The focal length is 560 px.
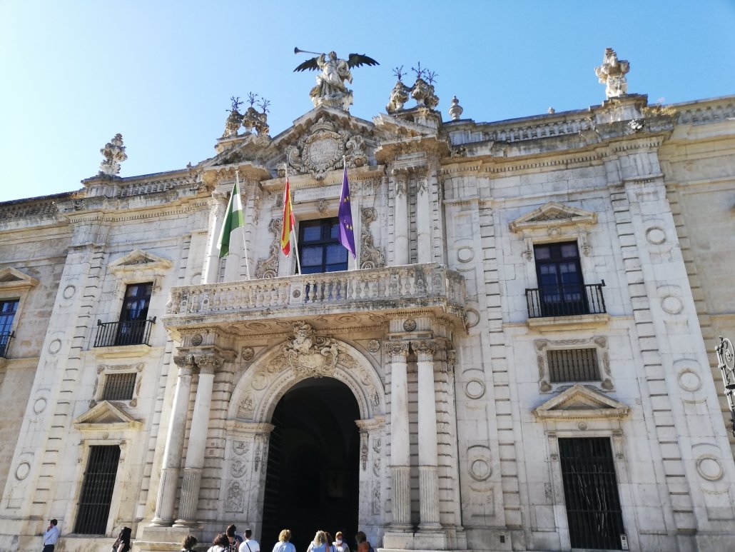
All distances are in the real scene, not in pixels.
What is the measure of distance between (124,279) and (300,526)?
10.9 meters

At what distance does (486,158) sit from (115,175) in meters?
13.3

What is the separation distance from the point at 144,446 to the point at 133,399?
1.46 m

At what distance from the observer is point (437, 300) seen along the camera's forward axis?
1298 centimetres

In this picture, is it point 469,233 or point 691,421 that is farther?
point 469,233

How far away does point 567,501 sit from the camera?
12.5 meters

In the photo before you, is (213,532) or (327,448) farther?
(327,448)

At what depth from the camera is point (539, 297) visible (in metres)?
14.6

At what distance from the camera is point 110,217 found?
63.4ft

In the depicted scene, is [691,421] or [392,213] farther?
[392,213]

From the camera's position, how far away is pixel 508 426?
13336 millimetres

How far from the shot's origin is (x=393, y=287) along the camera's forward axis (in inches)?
534

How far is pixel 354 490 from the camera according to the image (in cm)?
2064

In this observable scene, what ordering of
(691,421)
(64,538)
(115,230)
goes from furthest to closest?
1. (115,230)
2. (64,538)
3. (691,421)

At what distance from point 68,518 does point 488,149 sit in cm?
1550

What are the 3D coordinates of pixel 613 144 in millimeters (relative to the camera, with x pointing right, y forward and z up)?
(6817, 15531, 3641)

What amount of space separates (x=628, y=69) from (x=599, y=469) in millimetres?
11534

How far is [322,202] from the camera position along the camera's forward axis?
16.9 meters

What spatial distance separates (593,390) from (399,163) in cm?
800

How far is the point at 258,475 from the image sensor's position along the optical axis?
1417 centimetres

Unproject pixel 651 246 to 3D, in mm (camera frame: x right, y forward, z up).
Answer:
(7269, 14352, 750)

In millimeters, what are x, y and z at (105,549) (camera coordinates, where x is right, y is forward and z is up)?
(-6742, 14438, -7046)

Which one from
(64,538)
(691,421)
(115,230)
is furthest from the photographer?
(115,230)
